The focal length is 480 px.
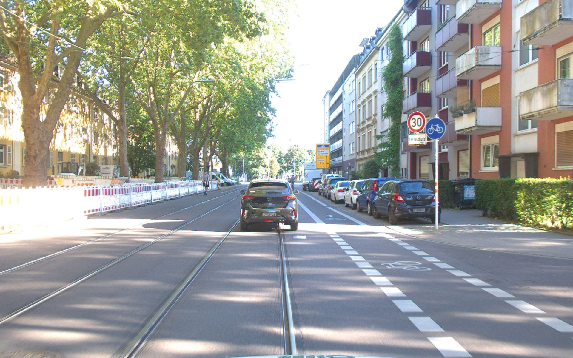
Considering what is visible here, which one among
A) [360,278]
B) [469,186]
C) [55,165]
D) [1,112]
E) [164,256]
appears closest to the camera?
[360,278]

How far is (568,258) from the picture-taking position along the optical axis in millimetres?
9174

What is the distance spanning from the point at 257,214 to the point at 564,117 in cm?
1234

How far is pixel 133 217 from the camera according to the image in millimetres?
17895

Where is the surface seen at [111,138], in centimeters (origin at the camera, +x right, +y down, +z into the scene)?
(-2440, -483, 6535)

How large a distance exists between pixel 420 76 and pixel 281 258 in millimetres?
30983

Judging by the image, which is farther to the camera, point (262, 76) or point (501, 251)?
point (262, 76)

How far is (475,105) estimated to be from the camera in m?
22.7

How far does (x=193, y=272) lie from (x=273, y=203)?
17.7ft

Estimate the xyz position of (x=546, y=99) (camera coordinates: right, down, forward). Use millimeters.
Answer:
(8880, -2536, 16739)

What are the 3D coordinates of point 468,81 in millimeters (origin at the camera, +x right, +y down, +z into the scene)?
(10207, -5199, 27780)

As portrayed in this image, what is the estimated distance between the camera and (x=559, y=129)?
1817 centimetres

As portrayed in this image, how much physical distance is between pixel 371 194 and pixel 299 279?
13.5 metres

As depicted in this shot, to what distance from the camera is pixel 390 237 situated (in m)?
12.5

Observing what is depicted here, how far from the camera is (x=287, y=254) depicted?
9608 mm

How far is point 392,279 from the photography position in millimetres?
7352

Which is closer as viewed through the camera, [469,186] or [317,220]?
[317,220]

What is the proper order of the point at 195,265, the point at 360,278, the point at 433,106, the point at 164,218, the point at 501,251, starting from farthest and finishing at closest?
the point at 433,106
the point at 164,218
the point at 501,251
the point at 195,265
the point at 360,278

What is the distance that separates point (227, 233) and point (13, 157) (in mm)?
34705

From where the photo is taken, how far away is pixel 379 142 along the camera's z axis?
4976 centimetres

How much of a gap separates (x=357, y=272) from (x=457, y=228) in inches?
292

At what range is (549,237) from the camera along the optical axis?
39.3 feet

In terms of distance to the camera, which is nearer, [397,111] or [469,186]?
[469,186]
